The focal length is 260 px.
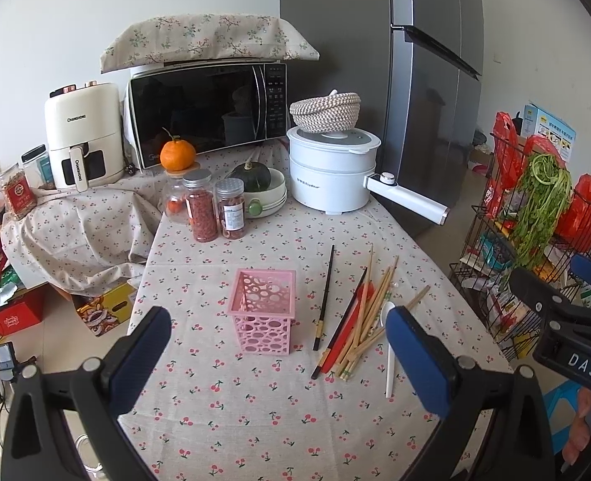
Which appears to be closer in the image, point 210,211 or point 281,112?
point 210,211

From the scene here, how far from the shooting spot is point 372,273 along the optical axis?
0.469 m

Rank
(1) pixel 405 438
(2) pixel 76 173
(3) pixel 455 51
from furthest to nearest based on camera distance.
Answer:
1. (3) pixel 455 51
2. (2) pixel 76 173
3. (1) pixel 405 438

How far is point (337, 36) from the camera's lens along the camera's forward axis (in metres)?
0.623

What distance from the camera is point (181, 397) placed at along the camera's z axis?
26.0cm

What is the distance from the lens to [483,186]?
5.735 feet

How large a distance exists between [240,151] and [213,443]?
2.400ft

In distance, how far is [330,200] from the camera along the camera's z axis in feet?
1.951

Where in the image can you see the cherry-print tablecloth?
(280, 425)

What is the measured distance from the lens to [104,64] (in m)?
0.313

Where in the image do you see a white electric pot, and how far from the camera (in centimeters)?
[332, 170], 54.3 centimeters

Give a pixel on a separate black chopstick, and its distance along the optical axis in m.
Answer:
(325, 300), 0.410 m

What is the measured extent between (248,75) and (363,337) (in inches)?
26.21

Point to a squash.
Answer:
(262, 187)

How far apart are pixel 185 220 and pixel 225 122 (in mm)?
287

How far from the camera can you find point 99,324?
22.85 inches

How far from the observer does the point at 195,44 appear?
1.433ft

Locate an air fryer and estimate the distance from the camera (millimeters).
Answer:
[83, 135], 433 millimeters

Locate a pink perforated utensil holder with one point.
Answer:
(262, 311)

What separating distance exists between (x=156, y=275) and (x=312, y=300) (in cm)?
29.1

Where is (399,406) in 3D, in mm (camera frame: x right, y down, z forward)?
(137, 211, 258)

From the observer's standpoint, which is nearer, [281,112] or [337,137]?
[337,137]

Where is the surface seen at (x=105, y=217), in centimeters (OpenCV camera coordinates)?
(-48.7, -5.8, 52.7)
